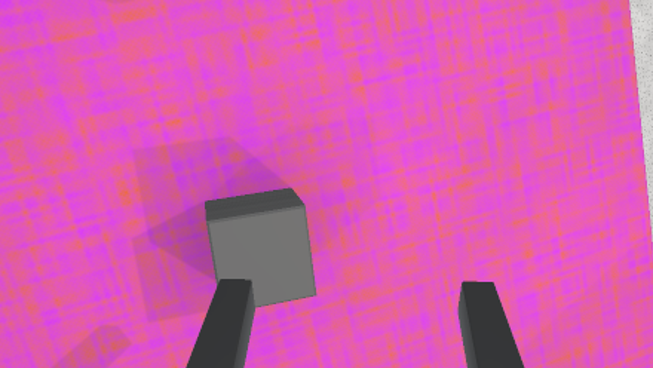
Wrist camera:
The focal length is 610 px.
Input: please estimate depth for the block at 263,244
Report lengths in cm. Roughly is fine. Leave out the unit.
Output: 19
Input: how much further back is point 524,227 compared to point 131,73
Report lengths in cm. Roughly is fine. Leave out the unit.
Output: 4
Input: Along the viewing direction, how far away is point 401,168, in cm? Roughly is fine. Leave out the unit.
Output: 22
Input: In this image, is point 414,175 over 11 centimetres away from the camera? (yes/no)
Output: yes
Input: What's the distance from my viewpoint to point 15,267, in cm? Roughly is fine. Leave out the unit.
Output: 20
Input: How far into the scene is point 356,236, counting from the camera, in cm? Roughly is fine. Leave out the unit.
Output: 23
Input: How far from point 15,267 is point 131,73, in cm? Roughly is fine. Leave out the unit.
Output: 7
